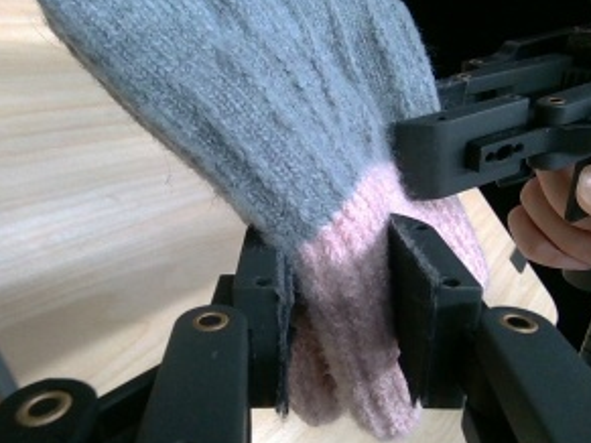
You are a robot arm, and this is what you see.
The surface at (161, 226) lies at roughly 0.260 m from the camera.
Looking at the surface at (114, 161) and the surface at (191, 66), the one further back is the surface at (114, 161).
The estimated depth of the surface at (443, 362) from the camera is 0.075 m.
